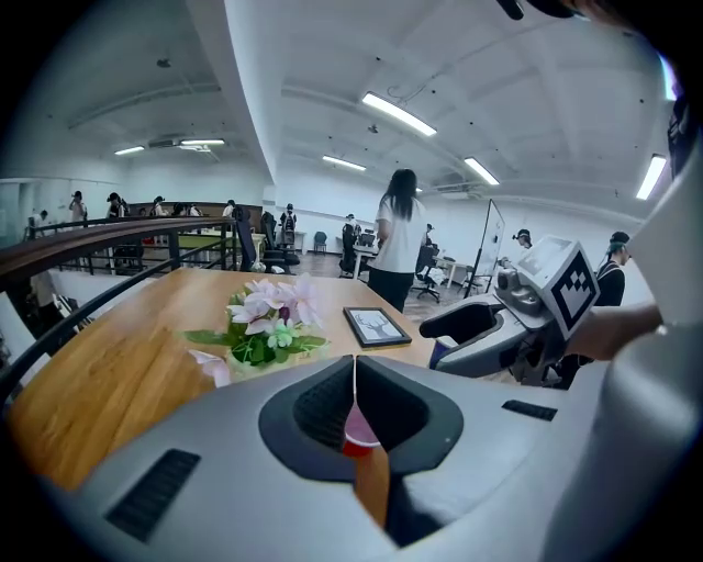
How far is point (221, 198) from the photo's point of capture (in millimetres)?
3993

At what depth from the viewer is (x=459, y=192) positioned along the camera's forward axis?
4.500 metres

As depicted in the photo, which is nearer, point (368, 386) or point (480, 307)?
point (368, 386)

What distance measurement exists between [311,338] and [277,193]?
19.142 ft

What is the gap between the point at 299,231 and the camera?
17.868 feet

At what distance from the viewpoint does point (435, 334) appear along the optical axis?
21.1cm

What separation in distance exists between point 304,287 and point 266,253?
7.373 feet

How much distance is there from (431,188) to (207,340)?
6.699 meters

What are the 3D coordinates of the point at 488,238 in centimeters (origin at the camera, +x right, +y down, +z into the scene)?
(162.5, -46.8, 162.6)

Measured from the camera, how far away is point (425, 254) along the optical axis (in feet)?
10.539

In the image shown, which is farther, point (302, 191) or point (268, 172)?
point (302, 191)

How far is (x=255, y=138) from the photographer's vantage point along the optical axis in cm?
172.5

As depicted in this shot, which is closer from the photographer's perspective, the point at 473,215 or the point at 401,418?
the point at 401,418

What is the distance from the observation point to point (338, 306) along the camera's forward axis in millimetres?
605

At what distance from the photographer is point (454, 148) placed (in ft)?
9.749

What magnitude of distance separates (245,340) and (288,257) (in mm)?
2436

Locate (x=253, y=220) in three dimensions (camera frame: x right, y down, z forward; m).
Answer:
(-3.177, -1.865, 4.720)
